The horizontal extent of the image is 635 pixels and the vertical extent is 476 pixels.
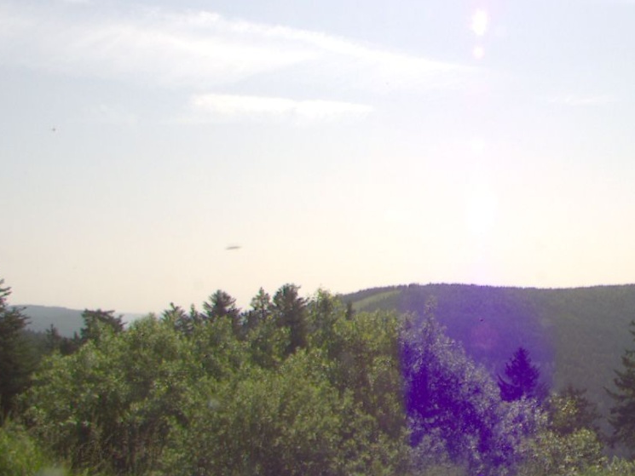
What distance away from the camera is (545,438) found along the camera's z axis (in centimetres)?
2109

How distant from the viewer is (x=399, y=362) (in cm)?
1971

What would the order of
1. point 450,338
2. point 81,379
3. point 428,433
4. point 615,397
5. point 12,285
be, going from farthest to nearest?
point 615,397, point 12,285, point 81,379, point 450,338, point 428,433

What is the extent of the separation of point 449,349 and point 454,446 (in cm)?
228

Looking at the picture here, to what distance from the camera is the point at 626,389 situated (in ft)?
183

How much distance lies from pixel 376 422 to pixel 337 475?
1846 millimetres

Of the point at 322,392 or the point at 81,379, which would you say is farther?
the point at 81,379

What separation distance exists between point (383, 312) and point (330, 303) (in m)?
1.43

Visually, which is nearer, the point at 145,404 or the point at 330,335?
the point at 330,335

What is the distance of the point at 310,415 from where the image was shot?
15141 millimetres

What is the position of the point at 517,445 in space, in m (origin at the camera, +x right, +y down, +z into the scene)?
(4.76, 4.76, 19.23)

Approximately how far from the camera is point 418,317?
19.7 m

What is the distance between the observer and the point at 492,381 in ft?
65.3

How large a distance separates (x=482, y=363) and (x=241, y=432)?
22.8 ft

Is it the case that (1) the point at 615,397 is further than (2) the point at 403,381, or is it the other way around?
(1) the point at 615,397

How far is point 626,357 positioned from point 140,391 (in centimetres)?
4652

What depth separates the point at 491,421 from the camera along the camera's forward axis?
18665mm

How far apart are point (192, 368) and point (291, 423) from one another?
27.3 feet

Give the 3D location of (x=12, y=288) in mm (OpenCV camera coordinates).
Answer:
(-10559, 1850, 32154)

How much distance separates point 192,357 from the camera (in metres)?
24.9

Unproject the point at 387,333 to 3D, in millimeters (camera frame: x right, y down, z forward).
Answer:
(1634, 2115, 19335)

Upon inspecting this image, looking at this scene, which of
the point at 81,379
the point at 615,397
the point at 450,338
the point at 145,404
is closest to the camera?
the point at 450,338

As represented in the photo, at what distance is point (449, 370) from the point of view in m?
18.9
